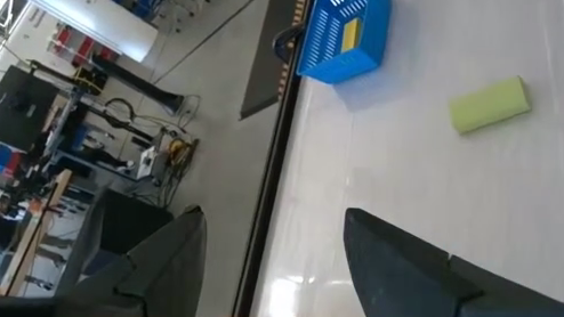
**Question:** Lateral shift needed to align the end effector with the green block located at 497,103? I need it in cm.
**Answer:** right by 21 cm

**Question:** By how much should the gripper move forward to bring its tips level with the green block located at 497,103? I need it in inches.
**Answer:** 9 in

